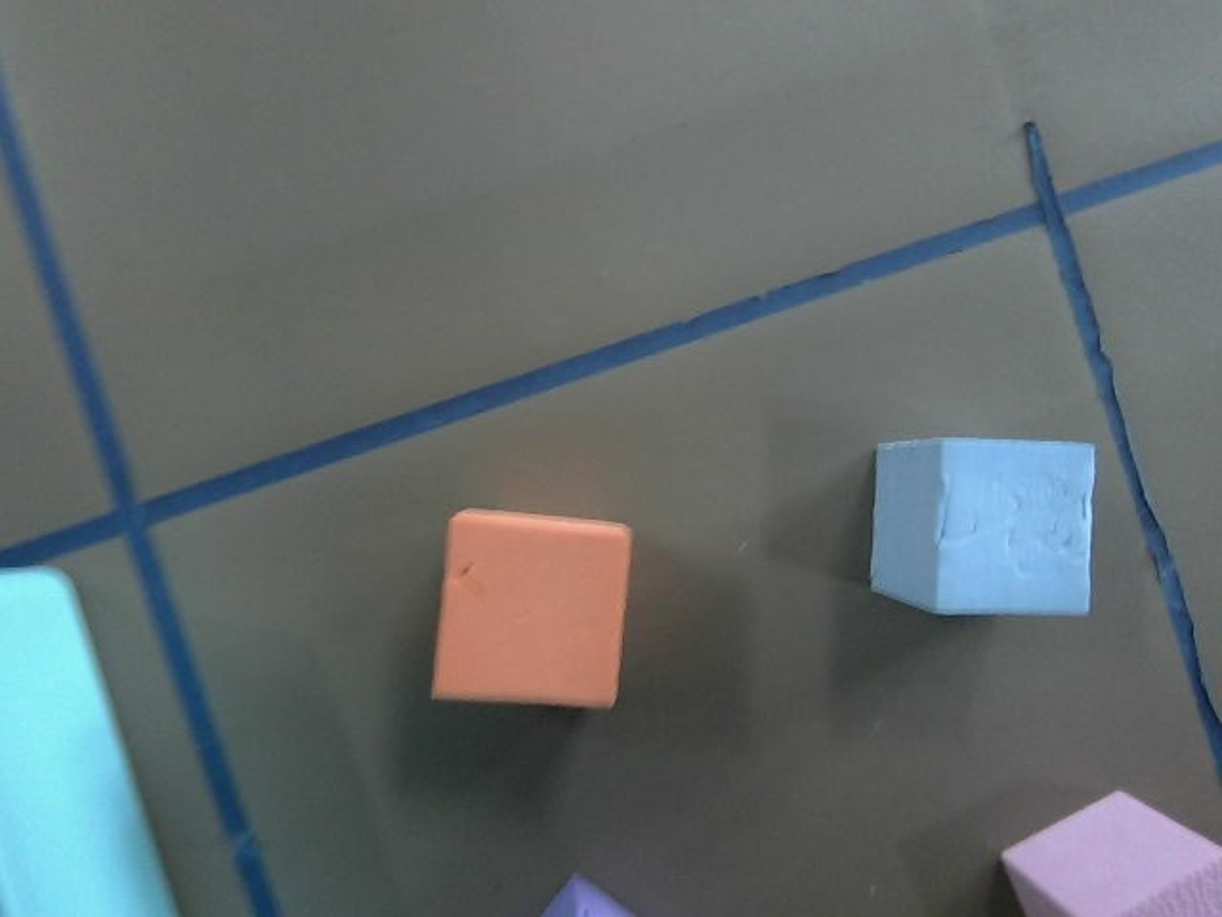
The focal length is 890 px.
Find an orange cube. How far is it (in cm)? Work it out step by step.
Pixel: (537, 583)
Opposite edges: (444, 602), (623, 618)
Size in the image = √((623 − 444)² + (618 − 602)²) = 180 px
Actual size ≈ 5.3 cm
Depth = focal length × actual size ÷ size in the image = 890 × 5.3 ÷ 180 = 26.2 cm
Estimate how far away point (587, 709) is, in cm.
29.8
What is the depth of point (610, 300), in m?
0.302
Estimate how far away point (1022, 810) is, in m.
0.313
